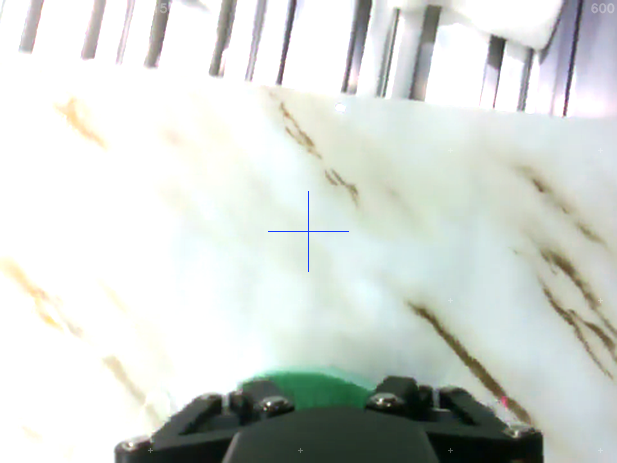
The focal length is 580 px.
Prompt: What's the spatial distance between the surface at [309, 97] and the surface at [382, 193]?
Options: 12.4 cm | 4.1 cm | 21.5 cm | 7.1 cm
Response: 7.1 cm

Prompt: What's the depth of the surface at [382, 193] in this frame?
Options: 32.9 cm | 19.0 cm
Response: 32.9 cm

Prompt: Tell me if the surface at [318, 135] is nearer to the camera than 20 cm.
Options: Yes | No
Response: No

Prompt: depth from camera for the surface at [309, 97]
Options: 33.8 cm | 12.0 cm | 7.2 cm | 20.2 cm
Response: 33.8 cm

